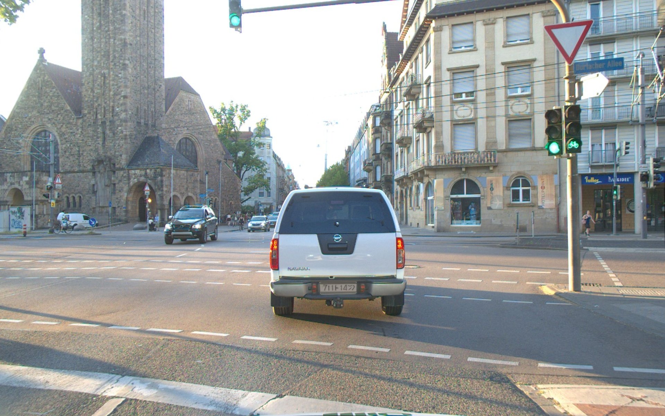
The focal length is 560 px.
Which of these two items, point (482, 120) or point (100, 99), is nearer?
point (482, 120)

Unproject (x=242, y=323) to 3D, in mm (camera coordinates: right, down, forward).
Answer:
(-1252, 1489, 7376)

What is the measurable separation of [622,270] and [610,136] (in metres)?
28.0

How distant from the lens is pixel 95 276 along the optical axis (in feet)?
43.6

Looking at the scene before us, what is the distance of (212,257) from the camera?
17952mm

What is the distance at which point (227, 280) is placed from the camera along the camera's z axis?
11882 mm

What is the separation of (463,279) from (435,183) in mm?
31107

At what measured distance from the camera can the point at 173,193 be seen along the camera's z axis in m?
62.6

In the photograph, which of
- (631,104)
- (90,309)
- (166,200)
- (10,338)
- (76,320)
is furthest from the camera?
(166,200)

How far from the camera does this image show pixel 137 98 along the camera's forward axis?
68853 mm

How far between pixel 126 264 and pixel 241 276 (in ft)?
17.8

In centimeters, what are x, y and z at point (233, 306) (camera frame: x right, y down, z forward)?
(-162, 150, 870)

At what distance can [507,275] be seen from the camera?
12.3 m

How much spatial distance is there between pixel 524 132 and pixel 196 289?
33.8 meters

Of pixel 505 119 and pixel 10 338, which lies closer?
pixel 10 338

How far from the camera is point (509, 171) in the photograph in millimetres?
39825

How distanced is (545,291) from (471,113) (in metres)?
32.3

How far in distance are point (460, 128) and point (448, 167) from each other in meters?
2.91

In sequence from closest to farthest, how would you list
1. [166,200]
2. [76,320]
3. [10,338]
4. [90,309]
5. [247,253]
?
[10,338]
[76,320]
[90,309]
[247,253]
[166,200]

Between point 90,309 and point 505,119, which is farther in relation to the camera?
point 505,119

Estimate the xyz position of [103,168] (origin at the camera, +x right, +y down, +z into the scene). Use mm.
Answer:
(-28388, -4205, 67793)

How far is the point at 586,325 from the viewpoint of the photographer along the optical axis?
712cm

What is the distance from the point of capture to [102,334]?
6.84 m
